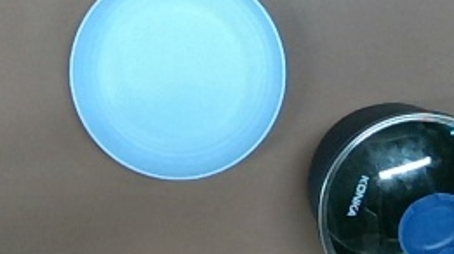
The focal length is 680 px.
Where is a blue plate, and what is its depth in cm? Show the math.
Pixel: (180, 73)
Edges: (68, 73), (286, 73)
Size in pixels = 286 - 68 = 218 px
Real size: about 20.1 cm
Depth = focal length * real size / size in pixels = 680 * 20.1 / 218 = 62.7 cm
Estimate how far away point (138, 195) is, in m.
0.649
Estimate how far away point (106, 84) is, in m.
0.636
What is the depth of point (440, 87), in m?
0.641
